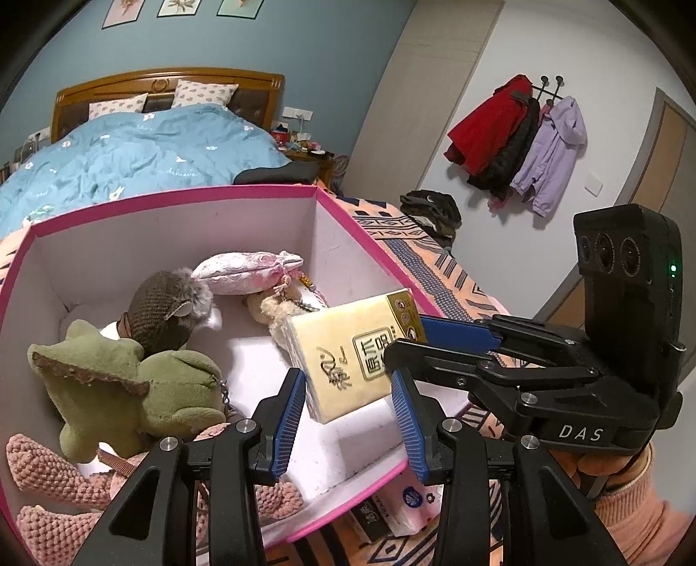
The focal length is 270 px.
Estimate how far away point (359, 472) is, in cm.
17.1
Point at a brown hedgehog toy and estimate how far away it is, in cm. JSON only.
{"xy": [163, 309], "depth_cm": 13.8}
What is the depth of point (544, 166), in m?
0.885
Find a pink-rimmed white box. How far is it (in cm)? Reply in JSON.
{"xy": [174, 194], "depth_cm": 16.3}
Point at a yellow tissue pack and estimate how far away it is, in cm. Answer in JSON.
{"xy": [348, 353], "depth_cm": 12.3}
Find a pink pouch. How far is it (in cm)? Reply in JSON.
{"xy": [248, 272], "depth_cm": 19.3}
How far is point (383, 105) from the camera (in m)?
1.686
